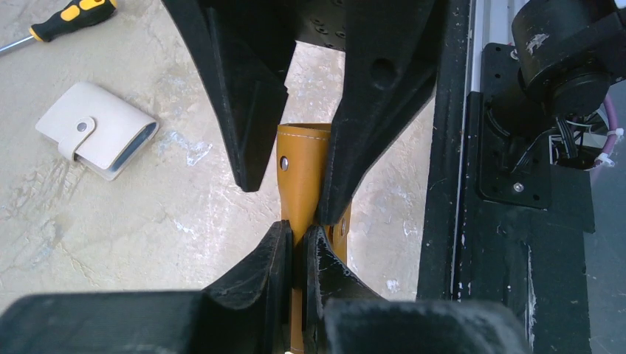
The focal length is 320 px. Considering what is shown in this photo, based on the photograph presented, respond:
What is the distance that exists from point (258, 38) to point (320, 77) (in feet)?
0.856

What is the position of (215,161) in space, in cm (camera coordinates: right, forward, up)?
(-10.8, 33.8, 1.8)

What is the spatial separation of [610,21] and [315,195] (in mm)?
230

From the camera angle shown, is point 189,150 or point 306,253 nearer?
point 306,253

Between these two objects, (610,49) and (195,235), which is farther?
(195,235)

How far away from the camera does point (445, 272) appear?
30.0 centimetres

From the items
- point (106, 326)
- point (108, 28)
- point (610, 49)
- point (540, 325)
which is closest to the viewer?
point (106, 326)

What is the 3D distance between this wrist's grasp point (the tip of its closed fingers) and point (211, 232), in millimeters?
192

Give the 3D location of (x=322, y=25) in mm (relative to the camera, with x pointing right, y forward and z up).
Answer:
(2, 135, 65)

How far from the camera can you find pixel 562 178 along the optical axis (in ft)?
1.060

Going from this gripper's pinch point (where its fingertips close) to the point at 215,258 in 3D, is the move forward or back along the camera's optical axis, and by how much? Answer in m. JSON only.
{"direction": "forward", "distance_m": 0.154}

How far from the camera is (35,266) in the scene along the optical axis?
0.983 feet

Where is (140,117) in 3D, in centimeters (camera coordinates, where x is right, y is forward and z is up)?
(-18.6, 33.4, 6.4)

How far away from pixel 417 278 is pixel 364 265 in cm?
5.1

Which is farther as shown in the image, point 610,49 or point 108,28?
point 108,28

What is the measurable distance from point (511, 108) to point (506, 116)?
0.041 ft

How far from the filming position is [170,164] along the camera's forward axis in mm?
337

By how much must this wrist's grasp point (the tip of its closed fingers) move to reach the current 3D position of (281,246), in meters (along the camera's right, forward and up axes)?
(-0.005, -0.039, 0.001)

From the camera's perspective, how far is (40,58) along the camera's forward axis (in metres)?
0.389

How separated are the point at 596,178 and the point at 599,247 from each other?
0.241 feet

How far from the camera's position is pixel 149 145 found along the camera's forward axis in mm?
345

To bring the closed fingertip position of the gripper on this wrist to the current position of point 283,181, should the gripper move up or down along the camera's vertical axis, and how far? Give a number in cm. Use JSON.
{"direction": "up", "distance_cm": 2.3}

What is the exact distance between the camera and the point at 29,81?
1.233 feet

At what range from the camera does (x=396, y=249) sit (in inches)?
12.06

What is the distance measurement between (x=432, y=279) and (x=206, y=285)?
0.211 metres

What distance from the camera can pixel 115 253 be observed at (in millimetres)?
304

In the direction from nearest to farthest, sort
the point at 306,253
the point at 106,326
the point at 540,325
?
the point at 106,326 < the point at 306,253 < the point at 540,325
